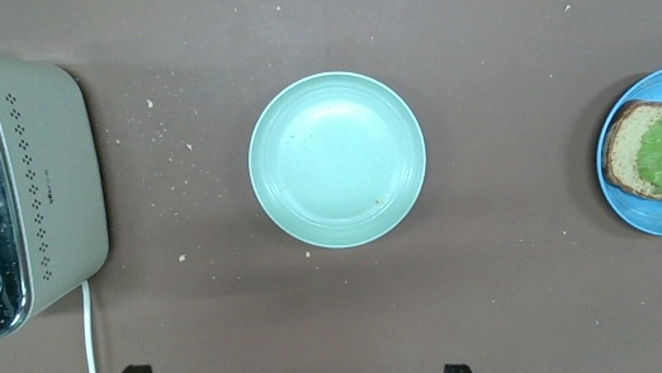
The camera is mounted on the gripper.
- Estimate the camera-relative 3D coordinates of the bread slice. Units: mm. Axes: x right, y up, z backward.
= [340, 81, -545]
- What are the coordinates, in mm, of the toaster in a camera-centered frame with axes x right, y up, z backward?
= [-262, -11, -401]
